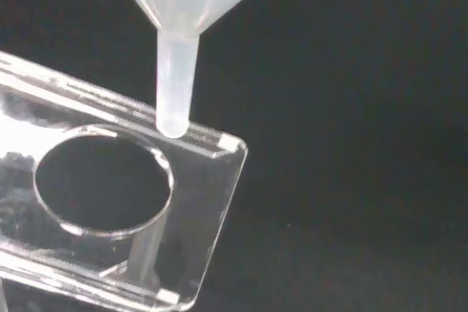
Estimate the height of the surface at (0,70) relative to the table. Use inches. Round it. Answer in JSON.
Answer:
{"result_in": 8}
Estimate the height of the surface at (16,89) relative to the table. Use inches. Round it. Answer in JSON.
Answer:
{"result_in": 7}
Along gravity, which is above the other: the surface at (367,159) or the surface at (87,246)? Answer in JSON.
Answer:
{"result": "surface at (87,246)"}
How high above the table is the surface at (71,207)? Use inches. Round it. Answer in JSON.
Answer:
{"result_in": 7}
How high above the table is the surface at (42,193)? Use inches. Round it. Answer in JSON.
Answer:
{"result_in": 7}
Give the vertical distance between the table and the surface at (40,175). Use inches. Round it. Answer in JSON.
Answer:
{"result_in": 7}
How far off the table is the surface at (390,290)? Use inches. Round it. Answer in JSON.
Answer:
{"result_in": 0}
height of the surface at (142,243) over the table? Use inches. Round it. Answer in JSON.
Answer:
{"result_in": 7}
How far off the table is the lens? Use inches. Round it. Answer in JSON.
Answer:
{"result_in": 14}
